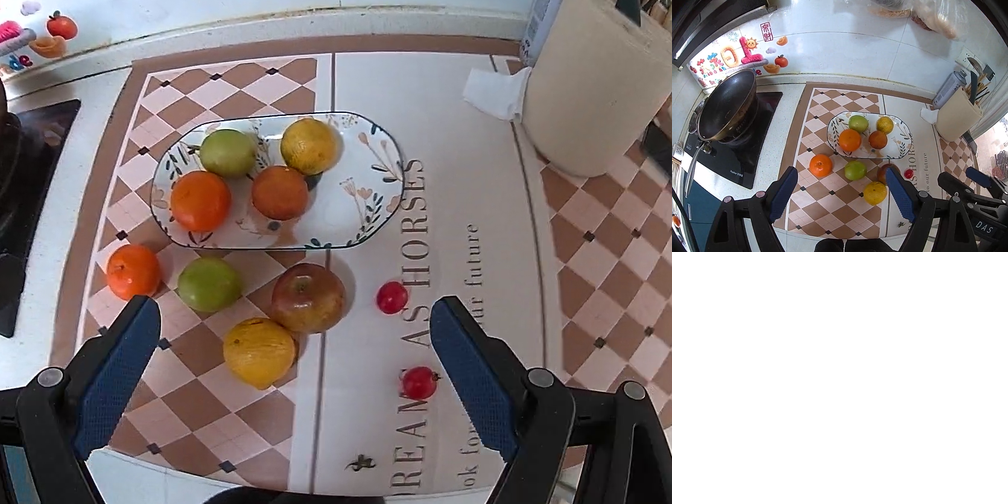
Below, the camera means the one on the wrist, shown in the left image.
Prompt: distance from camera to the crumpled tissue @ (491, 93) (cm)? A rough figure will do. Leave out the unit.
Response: 40

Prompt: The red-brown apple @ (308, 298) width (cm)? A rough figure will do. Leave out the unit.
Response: 6

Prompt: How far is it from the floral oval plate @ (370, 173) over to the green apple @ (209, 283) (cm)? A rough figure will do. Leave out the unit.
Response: 20

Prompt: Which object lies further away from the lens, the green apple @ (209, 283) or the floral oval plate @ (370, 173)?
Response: floral oval plate

